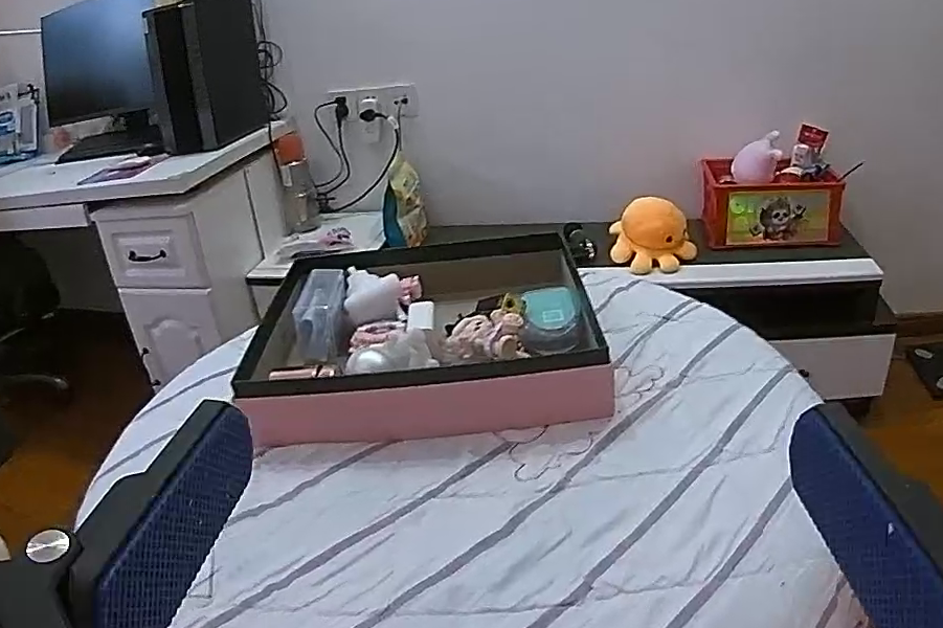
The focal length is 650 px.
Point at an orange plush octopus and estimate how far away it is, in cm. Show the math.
Position in the image: (652, 232)
Endpoints: (614, 238), (687, 232)
Size in pixels = √((687 − 614)² + (238 − 232)²) = 73 px
Actual size ≈ 16.6 cm
Distance from the camera = focal length × actual size / size in pixels = 650 × 16.6 / 73 = 147.8 cm
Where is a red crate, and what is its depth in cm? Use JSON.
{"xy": [776, 206], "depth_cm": 143.1}
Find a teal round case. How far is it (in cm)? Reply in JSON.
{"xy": [553, 313], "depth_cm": 54.4}
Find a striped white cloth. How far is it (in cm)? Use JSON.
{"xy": [488, 599], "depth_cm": 31.3}
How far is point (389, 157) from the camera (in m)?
1.72
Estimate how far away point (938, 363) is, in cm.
153.6
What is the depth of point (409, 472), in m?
0.42
